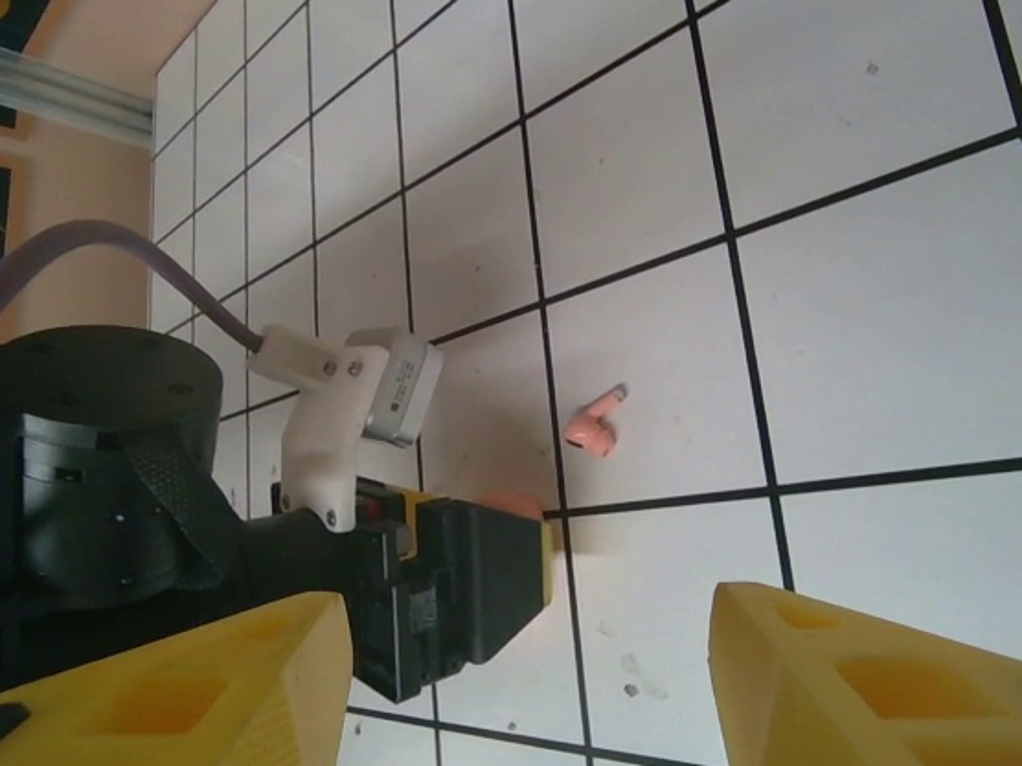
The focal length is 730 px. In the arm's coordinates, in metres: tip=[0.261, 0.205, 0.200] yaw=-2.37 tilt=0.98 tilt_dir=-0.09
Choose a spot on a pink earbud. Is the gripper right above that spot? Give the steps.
Pink earbud: at (587, 430)
Going straight down, the gripper lands at: (948, 557)
Gap right in the picture ≈ -0.129 m
Gap up in the picture ≈ 0.052 m
Picture right, in the arm's axes = (cos(yaw), sin(yaw)) = (cos(-2.37), sin(-2.37)) = (-0.717, -0.697)
Picture up, in the arm's axes = (-sin(yaw), cos(yaw)) = (0.697, -0.717)
Move = gap right · picture right + gap up · picture up = -0.129 · (-0.717, -0.697) + 0.052 · (0.697, -0.717) = (0.129, 0.053) m
Goal = tip + move = (0.261, 0.205) + (0.129, 0.053) = (0.390, 0.258) m
Distance to move = √(0.129² + 0.053²) = 0.139 m
Lined up (within 0.02 m)? 0.139 ≥ 0.02, so no
